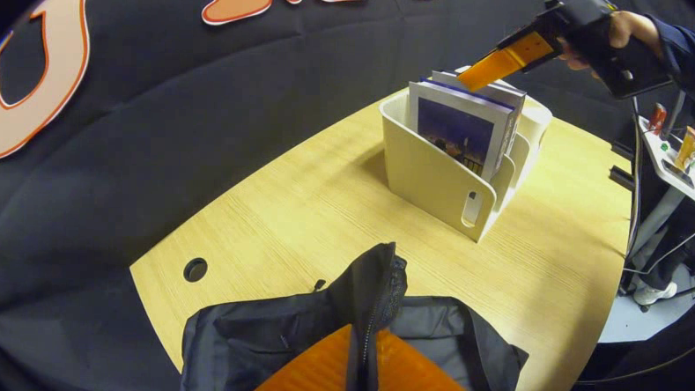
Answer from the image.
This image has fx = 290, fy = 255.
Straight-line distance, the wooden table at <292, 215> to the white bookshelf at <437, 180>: 28.7 cm.
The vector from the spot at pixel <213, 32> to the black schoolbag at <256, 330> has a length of 52.8 cm.
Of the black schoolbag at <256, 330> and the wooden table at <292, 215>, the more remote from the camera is the wooden table.
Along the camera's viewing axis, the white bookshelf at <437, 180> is 43.9 cm out.
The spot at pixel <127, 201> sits 42.8 cm from the camera.
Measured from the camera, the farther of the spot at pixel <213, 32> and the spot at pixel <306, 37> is the spot at pixel <306, 37>.
